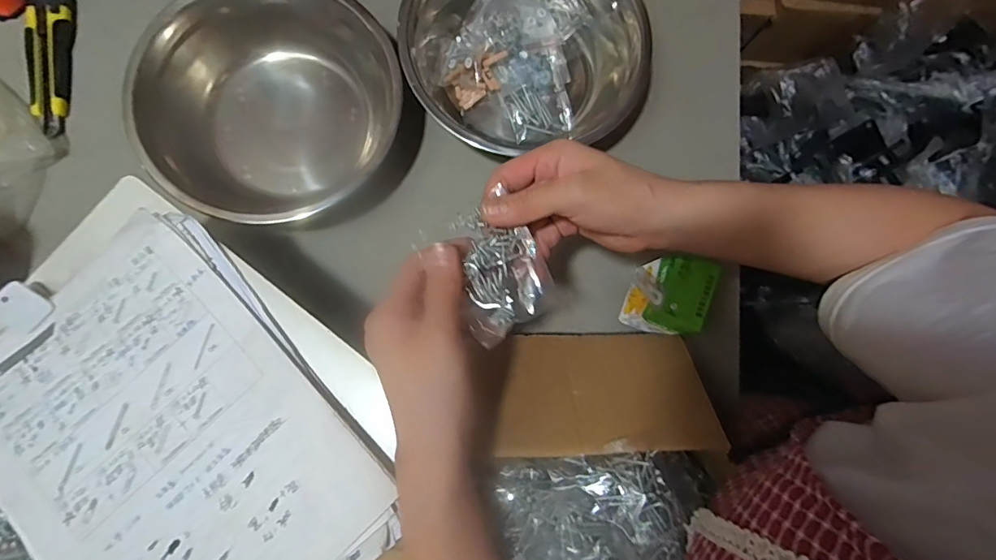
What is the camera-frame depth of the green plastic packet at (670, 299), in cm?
46.9
